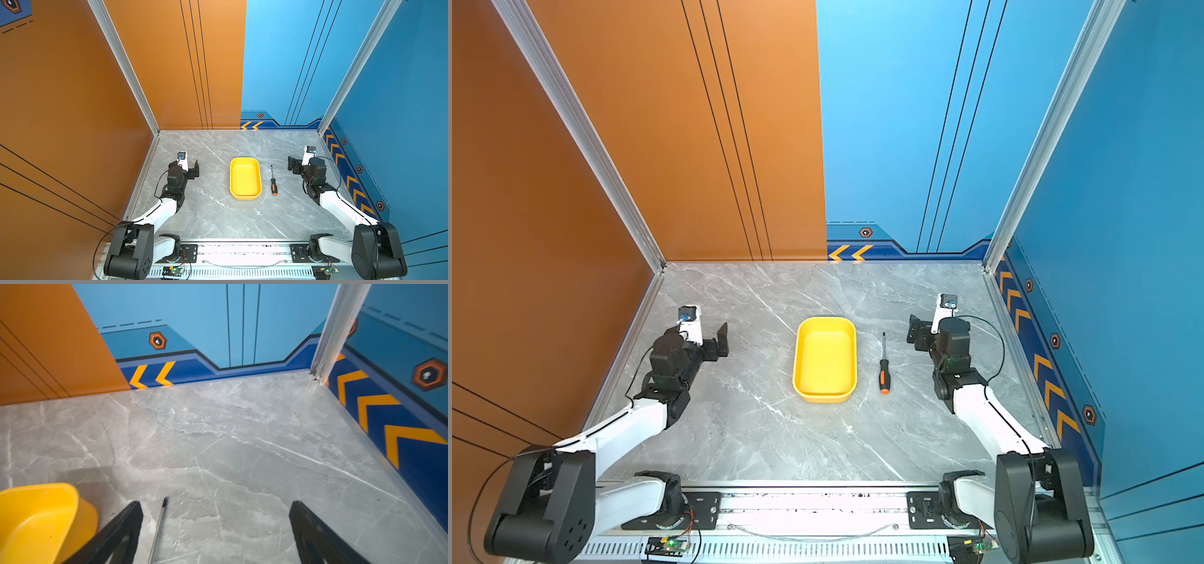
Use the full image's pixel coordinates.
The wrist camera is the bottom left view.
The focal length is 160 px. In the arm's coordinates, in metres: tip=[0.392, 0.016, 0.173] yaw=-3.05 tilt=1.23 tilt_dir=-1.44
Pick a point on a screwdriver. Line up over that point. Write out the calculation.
Screwdriver: at (159, 526)
Spot straight below the gripper: (230, 548)
Error right in the image: about -0.106 m
Error up in the image: about 0.027 m
Image right, in the arm's axes = (cos(yaw), sin(yaw)) = (cos(-3.05), sin(-3.05)) = (-0.996, -0.091)
Image up, in the arm's axes = (-sin(yaw), cos(yaw)) = (0.091, -0.996)
Move = error right * image right + error up * image up = -0.106 * (-0.996, -0.091) + 0.027 * (0.091, -0.996) = (0.108, -0.017) m
Goal = tip + move = (0.392, 0.016) + (0.108, -0.017) = (0.500, -0.001) m
Distance to move = sqrt(0.108^2 + (-0.017)^2) = 0.109 m
Lined up to begin with (within 0.02 m)? 0.109 >= 0.02, so no
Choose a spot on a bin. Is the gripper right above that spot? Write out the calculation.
Bin: at (80, 514)
Spot straight below the gripper: (230, 548)
Error right in the image: about -0.194 m
Error up in the image: about 0.031 m
Image right, in the arm's axes = (cos(yaw), sin(yaw)) = (cos(-3.05), sin(-3.05)) = (-0.996, -0.091)
Image up, in the arm's axes = (-sin(yaw), cos(yaw)) = (0.091, -0.996)
Move = error right * image right + error up * image up = -0.194 * (-0.996, -0.091) + 0.031 * (0.091, -0.996) = (0.196, -0.013) m
Goal = tip + move = (0.392, 0.016) + (0.196, -0.013) = (0.588, 0.003) m
Distance to move = sqrt(0.196^2 + (-0.013)^2) = 0.196 m
Lined up (within 0.02 m)? 0.196 >= 0.02, so no
